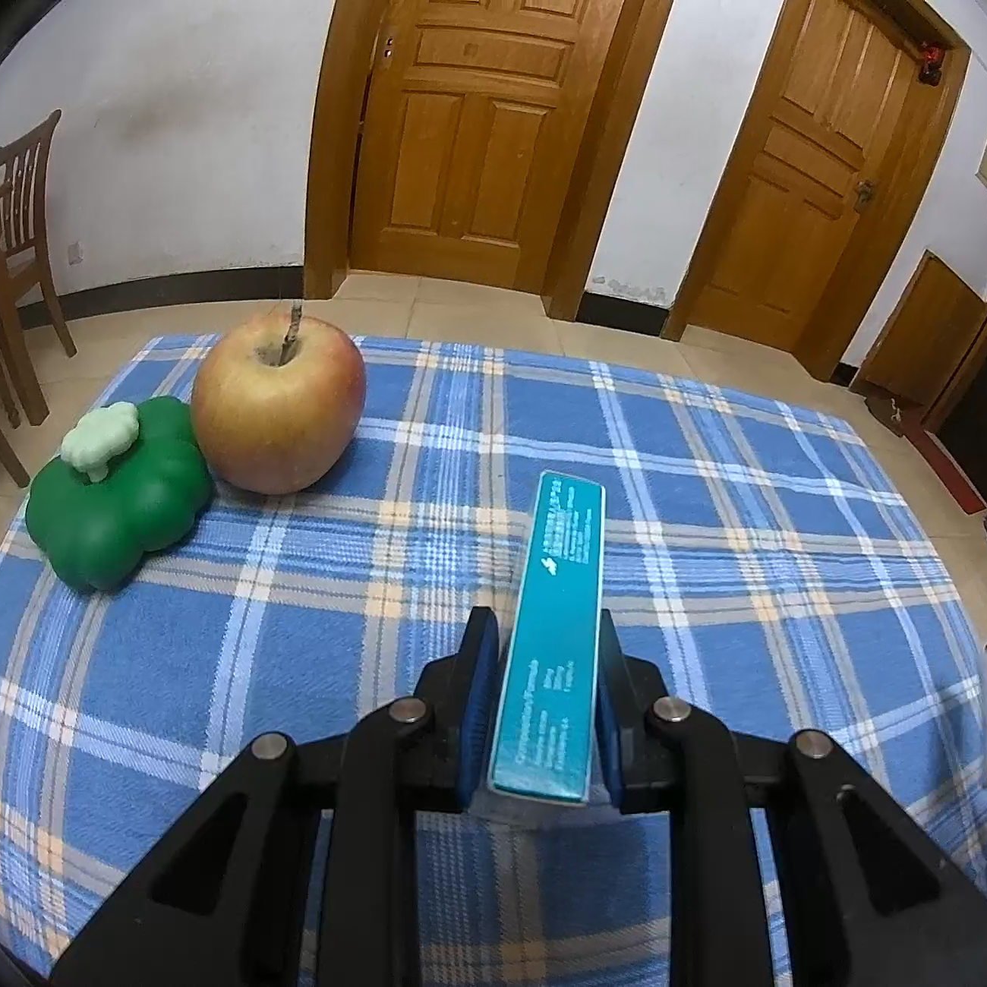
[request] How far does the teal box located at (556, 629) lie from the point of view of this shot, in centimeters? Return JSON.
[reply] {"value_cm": 9.7}
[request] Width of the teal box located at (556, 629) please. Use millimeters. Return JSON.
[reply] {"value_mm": 18}
